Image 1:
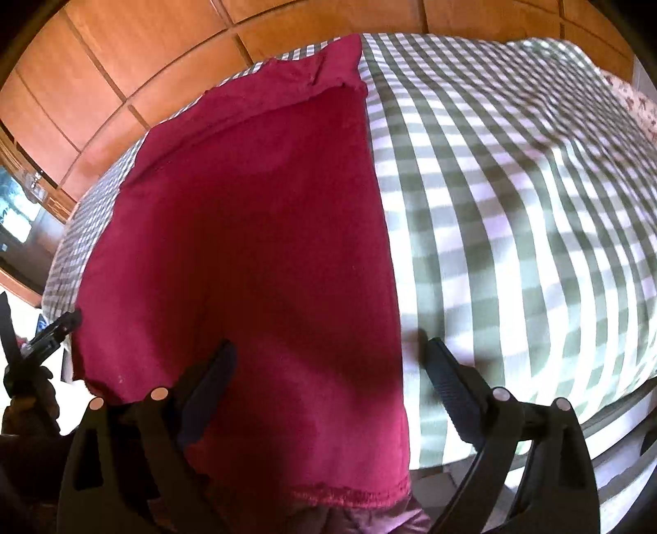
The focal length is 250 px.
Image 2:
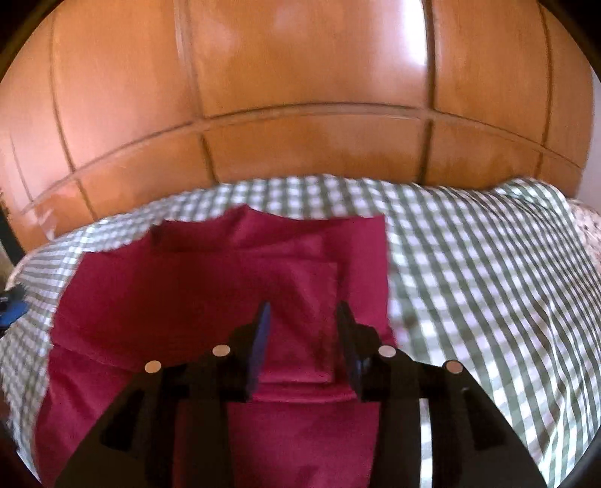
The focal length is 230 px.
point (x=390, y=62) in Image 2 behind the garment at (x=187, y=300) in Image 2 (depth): 5.3 cm
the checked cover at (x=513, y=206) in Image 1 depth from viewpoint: 11.1 cm
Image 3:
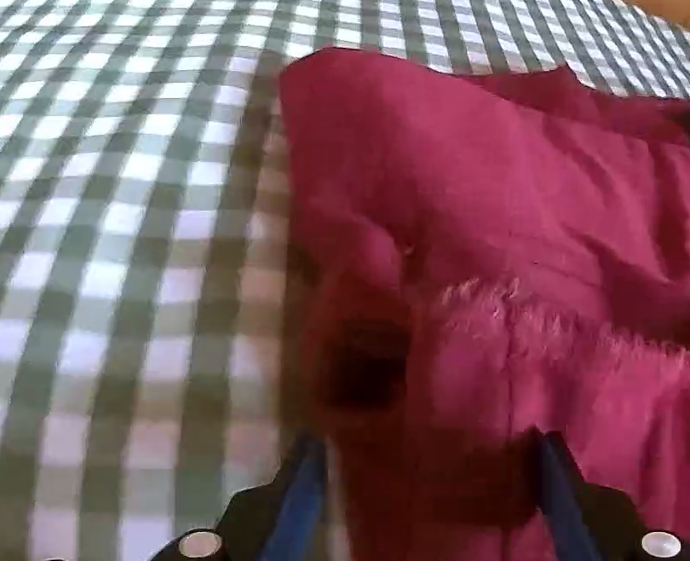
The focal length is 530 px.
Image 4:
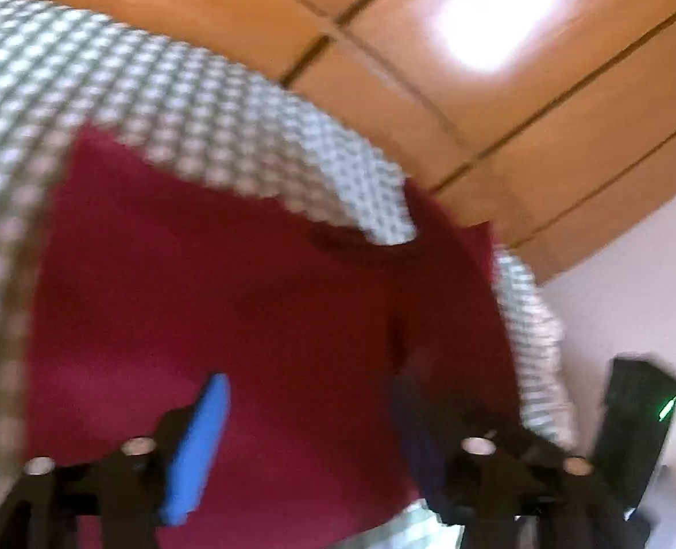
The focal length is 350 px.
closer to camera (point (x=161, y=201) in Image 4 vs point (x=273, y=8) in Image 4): Point (x=161, y=201) in Image 4
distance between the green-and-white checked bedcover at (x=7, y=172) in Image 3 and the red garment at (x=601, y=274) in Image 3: 25.0 cm
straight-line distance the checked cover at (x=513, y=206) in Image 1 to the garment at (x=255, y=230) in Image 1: 15.7 cm
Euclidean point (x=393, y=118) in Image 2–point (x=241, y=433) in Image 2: 43.0 cm
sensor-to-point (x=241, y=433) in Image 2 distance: 11.5 cm
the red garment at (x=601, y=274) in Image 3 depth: 17.0 cm
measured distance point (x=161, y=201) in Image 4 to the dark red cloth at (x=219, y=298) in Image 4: 7.8 cm
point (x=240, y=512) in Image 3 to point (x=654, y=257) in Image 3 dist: 19.0 cm
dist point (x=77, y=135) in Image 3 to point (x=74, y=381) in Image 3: 12.3 cm
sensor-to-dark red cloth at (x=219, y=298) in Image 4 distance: 20.7 cm
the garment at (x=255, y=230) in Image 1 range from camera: 15.5 cm
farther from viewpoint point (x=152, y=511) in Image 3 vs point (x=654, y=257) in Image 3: Point (x=654, y=257) in Image 3
